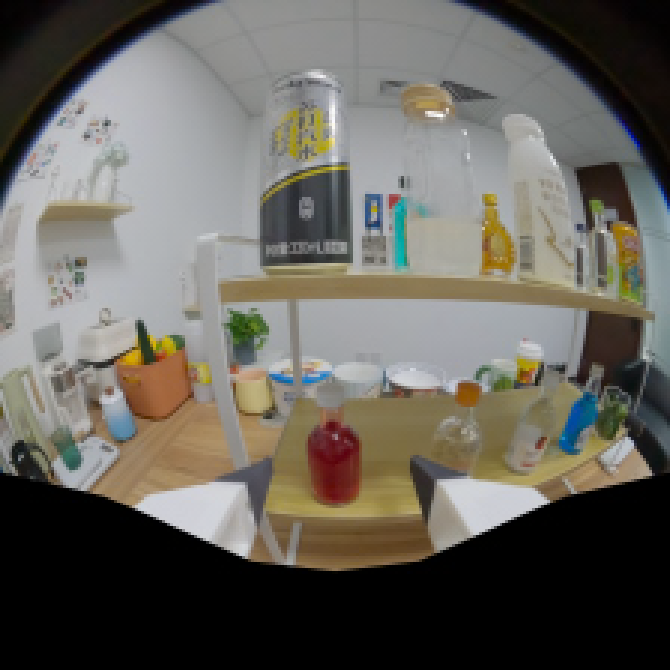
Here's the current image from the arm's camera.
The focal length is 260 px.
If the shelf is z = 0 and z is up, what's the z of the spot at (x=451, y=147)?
251 mm
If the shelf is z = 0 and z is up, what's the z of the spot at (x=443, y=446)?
55 mm
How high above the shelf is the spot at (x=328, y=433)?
70 mm
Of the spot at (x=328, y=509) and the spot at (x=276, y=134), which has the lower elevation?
The spot at (x=328, y=509)
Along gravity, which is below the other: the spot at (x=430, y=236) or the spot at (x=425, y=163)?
The spot at (x=430, y=236)
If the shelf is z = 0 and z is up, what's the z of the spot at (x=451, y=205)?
210 mm
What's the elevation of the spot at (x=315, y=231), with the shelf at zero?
192 mm
